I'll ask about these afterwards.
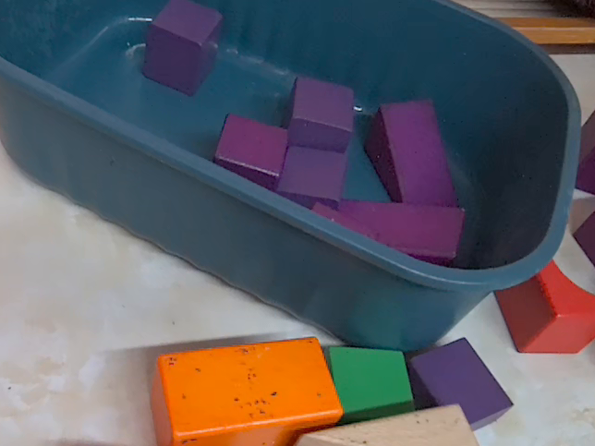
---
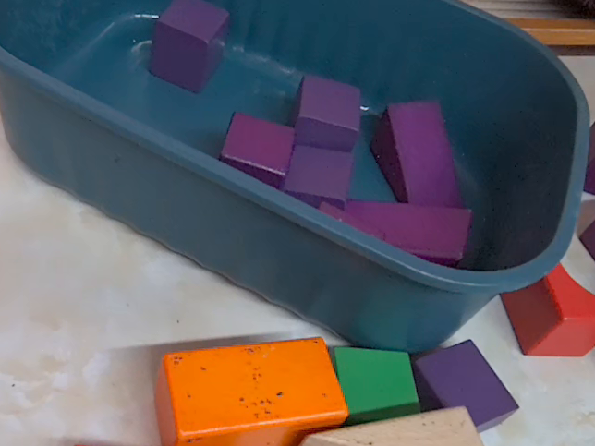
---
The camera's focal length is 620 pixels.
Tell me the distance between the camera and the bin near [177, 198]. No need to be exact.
About 229 millimeters

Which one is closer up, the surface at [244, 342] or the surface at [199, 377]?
The surface at [199, 377]

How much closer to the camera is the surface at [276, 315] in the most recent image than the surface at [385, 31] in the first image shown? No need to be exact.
76 millimeters

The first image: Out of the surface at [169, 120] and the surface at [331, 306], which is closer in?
The surface at [331, 306]

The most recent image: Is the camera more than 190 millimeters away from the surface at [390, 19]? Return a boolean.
True

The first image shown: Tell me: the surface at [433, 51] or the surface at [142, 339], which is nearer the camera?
The surface at [142, 339]

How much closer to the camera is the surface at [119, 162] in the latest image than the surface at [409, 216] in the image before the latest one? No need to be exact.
59 millimeters

